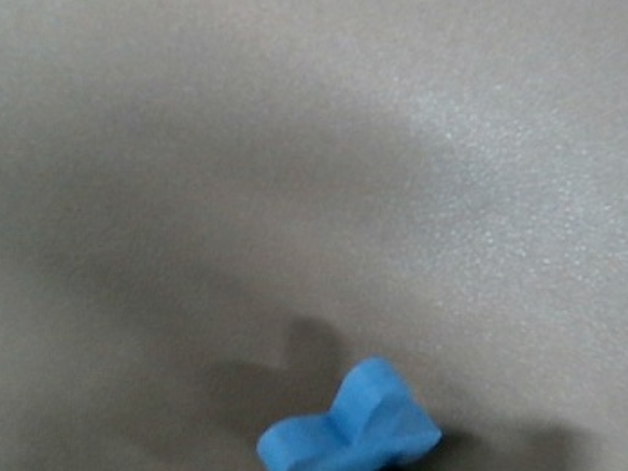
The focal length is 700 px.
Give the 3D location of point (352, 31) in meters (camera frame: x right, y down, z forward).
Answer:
(0.007, -0.038, 0.129)

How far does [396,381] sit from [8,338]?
0.072 m

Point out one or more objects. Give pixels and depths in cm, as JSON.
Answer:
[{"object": "blue letter", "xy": [347, 439], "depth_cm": 12.2}]

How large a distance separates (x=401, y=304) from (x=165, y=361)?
0.150 ft

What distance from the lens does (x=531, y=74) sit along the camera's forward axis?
129mm

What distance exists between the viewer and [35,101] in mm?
131

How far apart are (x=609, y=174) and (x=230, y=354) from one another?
8.1 centimetres

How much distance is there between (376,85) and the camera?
0.427 ft

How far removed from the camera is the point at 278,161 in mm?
132

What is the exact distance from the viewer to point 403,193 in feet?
0.433

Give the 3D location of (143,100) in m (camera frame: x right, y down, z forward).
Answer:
(-0.031, -0.025, 0.131)

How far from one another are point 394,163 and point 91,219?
5.7cm

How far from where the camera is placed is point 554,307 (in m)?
0.133

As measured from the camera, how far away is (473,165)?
131 millimetres

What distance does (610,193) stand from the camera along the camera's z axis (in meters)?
0.131
